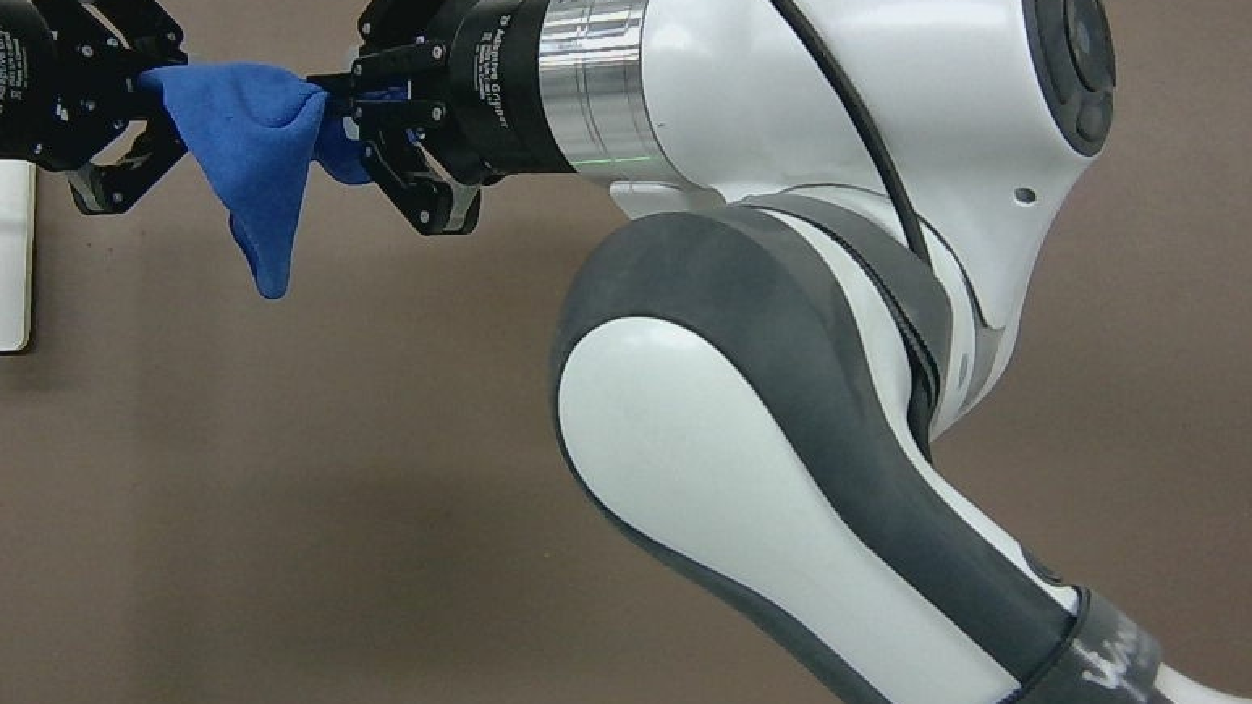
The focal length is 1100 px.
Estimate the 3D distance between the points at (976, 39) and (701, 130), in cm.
9.8
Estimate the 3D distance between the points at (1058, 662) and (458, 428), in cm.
63.1
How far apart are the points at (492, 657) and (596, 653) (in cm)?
7.8
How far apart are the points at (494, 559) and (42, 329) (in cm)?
38.6
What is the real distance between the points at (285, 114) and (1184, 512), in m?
0.715
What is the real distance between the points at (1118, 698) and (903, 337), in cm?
10.4
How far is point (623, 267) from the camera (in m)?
0.295
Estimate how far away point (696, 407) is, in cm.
27.6
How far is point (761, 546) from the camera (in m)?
0.283
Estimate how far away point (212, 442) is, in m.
0.839
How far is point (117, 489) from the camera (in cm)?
83.2
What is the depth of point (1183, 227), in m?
0.853
